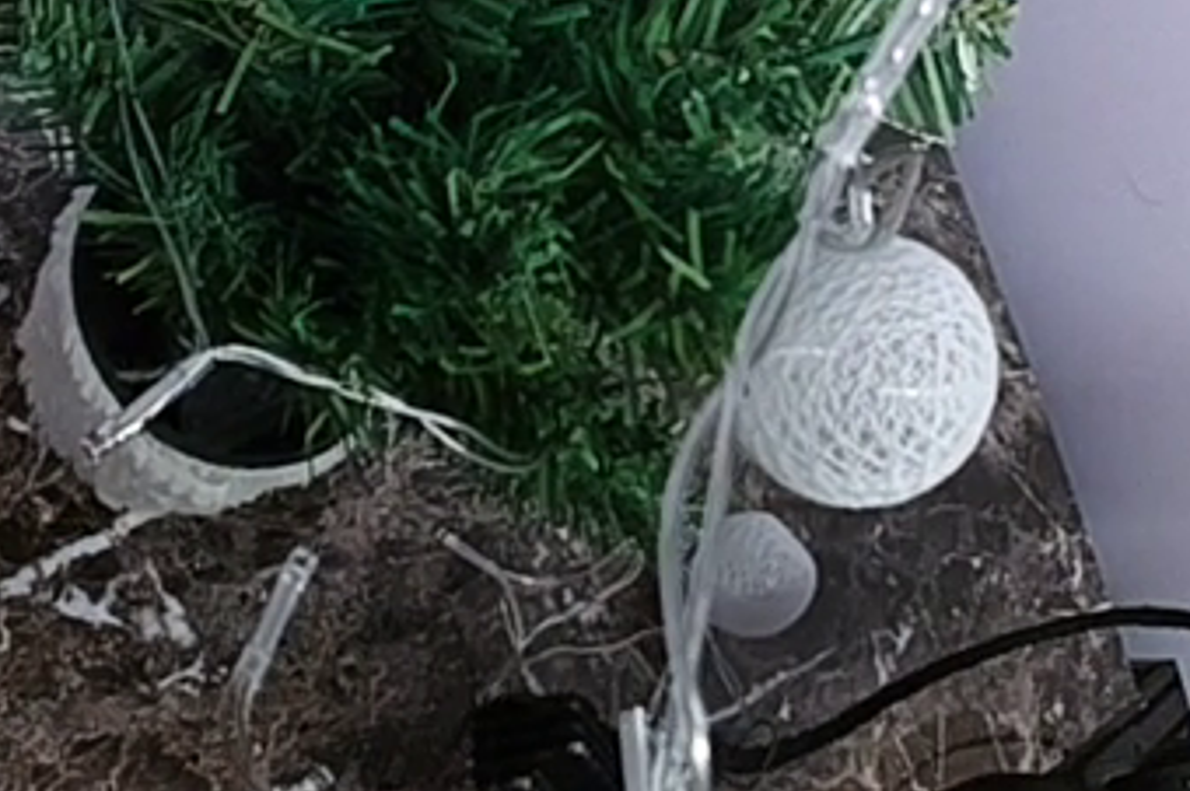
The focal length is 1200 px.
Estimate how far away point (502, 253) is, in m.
0.178
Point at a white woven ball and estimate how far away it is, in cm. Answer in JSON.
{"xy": [873, 393], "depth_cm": 20.0}
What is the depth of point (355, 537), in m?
0.382
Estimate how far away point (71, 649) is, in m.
0.298
